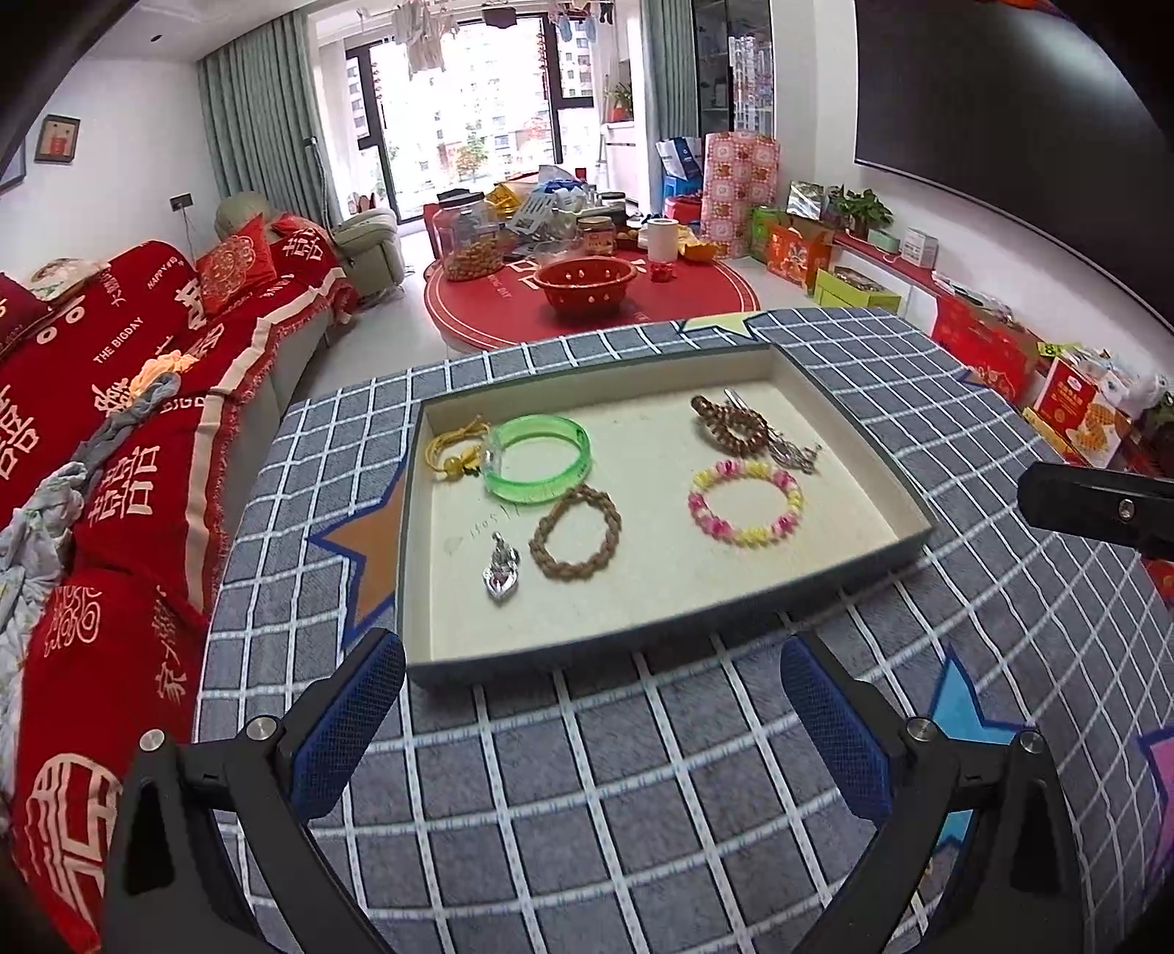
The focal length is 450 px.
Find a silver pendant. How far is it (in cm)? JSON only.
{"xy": [500, 572], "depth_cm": 23.9}
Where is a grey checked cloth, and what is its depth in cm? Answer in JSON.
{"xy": [588, 808], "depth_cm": 16.0}
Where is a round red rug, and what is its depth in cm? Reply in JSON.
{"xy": [477, 306], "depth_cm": 84.4}
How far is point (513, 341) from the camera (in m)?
0.704
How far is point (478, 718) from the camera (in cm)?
19.1
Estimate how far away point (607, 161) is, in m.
3.548
